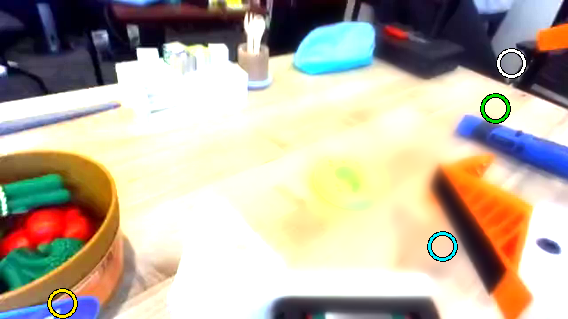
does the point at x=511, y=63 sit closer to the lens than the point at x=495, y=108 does no
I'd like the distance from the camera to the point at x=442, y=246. 0.373 m.
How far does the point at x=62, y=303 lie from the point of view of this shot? About 0.201 m from the camera.
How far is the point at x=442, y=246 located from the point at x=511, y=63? Straight line: 2.468 m.
